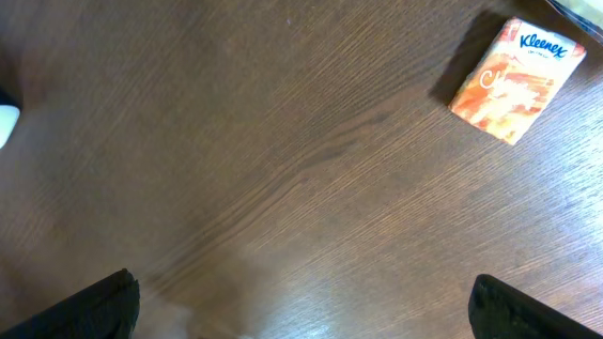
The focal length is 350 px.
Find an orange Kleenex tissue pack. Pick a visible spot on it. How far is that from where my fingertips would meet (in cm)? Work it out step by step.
Where the fingertips would meet: at (301, 291), depth: about 9.5 cm
Orange Kleenex tissue pack: at (532, 59), depth: about 23.2 cm
Ahead = object depth - fingertip depth = 23.2 - 9.5 = 13.7 cm
Right of the fingertips: about 15.6 cm
Down from the fingertips: about -10.5 cm
Straight-line distance = sqrt(ahead^2 + right^2 + down^2) = sqrt(13.7^2 + 15.6^2 + (-10.5)^2) = 23.3 cm
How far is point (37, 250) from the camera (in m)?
0.49
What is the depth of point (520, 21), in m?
0.23
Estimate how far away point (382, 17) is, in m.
0.27
